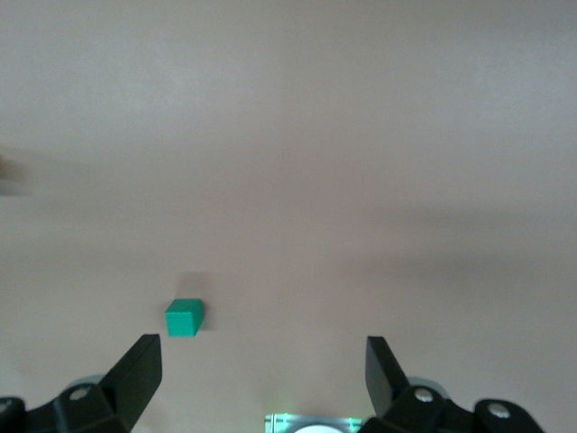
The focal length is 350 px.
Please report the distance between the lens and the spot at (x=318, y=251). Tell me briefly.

The spot at (x=318, y=251) has a depth from the camera of 61.0 centimeters.

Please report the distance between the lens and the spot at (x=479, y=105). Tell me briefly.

The spot at (x=479, y=105) has a depth from the camera of 53.8 centimeters.

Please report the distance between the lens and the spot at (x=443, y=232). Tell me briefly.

The spot at (x=443, y=232) has a depth from the camera of 59.2 centimeters.

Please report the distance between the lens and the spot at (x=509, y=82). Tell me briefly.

The spot at (x=509, y=82) has a depth from the camera of 52.8 centimeters.

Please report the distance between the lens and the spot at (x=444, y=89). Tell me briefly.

The spot at (x=444, y=89) has a depth from the camera of 53.4 centimeters.

